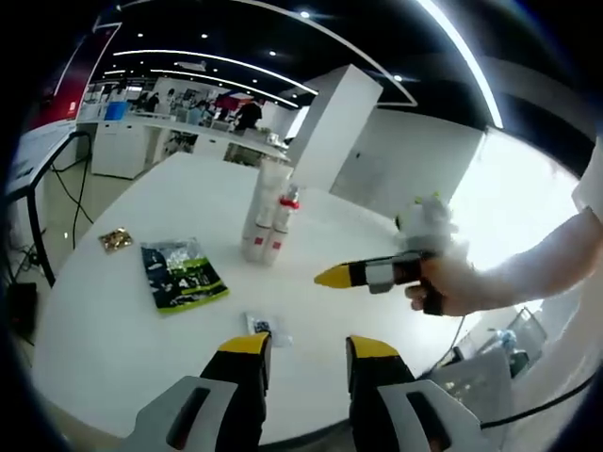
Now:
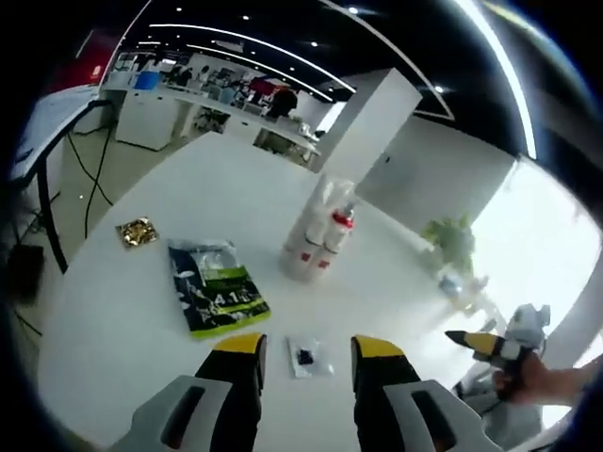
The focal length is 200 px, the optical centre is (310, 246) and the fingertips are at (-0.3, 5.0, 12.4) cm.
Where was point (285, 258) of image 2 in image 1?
[244, 246]
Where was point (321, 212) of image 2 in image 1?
[267, 198]
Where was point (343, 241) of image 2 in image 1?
[290, 220]
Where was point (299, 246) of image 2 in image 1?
[252, 232]
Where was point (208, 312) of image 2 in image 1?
[174, 294]
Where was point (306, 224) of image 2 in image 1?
[256, 212]
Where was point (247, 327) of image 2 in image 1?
[209, 304]
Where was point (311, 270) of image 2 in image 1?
[266, 252]
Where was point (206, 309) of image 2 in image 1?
[172, 292]
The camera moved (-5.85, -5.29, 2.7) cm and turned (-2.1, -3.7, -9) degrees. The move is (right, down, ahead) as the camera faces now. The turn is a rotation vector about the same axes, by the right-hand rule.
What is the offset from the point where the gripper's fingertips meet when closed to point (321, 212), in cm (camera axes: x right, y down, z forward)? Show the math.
Same point in image 1: (267, 198)
Lens distortion: too large to triangulate
Depth ≈ 31.0 cm
Right of the camera = (x − centre x) × depth ÷ focal length = (321 − 310) × 31.0 ÷ 200 = 1.7 cm
Down from the camera = (y − centre y) × depth ÷ focal length = (212 − 246) × 31.0 ÷ 200 = -5.3 cm
From the fingertips = (right, down, depth) − fingertips = (1.7, -5.3, 31.0) − (-0.3, 5.0, 12.4) = (2.0, -10.3, 18.6) cm
If I closed now, would that point be between the fingertips? no
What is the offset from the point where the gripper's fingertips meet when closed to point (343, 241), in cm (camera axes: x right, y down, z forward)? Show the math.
Same point in image 1: (290, 220)
Lens distortion: small
Corrected for the turn = (290, 220) rotated by (2.1, 3.7, 9) degrees = (308, 211)
Shift in x = 308 − 343 = -35 px
Pixels from centre = 308 − 310 = -2 px
Depth = (focal length × move right − pixels from centre × move ahead) ÷ shift = (200 × (-5.85) − (-2) × 2.7) ÷ (-35) = (-1170 − (-5.4)) ÷ (-35) = -1164.6 ÷ (-35) = 33.3 cm
Right of the camera = (x − centre x) × depth ÷ focal length = (343 − 310) × 33.3 ÷ 200 = 5.5 cm
Down from the camera = (y − centre y) × depth ÷ focal length = (241 − 246) × 33.3 ÷ 200 = -0.8 cm
From the fingertips = (right, down, depth) − fingertips = (5.5, -0.8, 33.3) − (-0.3, 5.0, 12.4) = (5.8, -5.8, 20.9) cm
If I closed now, would that point be between the fingertips? no
